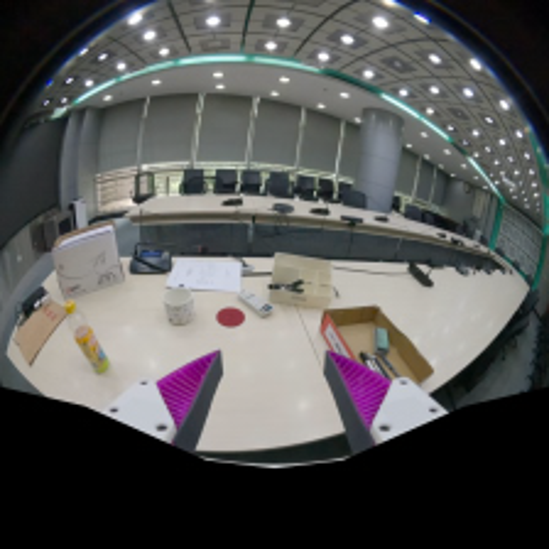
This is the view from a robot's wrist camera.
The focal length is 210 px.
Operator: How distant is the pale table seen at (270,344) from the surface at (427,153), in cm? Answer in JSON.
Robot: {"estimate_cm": 828}
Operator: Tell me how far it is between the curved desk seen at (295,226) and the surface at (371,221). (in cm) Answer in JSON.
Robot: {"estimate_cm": 94}
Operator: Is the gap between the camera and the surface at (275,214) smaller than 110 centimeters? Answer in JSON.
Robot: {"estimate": false}
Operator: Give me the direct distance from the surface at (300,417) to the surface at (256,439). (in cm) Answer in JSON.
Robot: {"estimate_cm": 11}
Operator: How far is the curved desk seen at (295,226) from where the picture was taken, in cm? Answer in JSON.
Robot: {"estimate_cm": 216}
